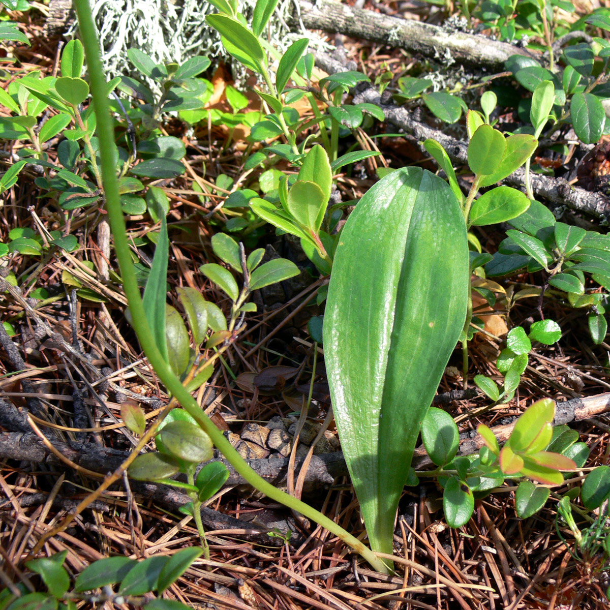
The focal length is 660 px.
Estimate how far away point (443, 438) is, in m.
0.21
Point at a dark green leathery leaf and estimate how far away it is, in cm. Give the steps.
Pixel: (394, 329)
Endpoints: (372, 546), (415, 168)
Apparent size = √((415 − 372)² + (546 − 168)²) = 380 px
True size ≈ 12.0 cm
Distance from the camera = focal length × true size / apparent size = 660 × 12.0 / 380 = 20.8 cm
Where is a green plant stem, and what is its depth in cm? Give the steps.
Pixel: (465, 338)
Endpoints: (464, 388), (470, 288)
Apparent size = √((470 − 464)² + (388 − 288)²) = 100 px
True size ≈ 3.6 cm
Distance from the camera = focal length × true size / apparent size = 660 × 3.6 / 100 = 23.8 cm
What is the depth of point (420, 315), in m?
0.21
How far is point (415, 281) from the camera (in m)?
0.21
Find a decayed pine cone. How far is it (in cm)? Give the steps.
Pixel: (280, 439)
Endpoints: (229, 439), (336, 438)
Apparent size = √((336 − 229)² + (439 − 438)²) = 107 px
True size ≈ 3.7 cm
Distance from the camera = focal length × true size / apparent size = 660 × 3.7 / 107 = 22.8 cm
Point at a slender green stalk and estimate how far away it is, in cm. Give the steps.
Pixel: (197, 515)
Endpoints: (189, 468), (207, 560)
Apparent size = √((207 − 189)² + (560 − 468)²) = 94 px
True size ≈ 2.7 cm
Distance from the camera = focal length × true size / apparent size = 660 × 2.7 / 94 = 19.0 cm
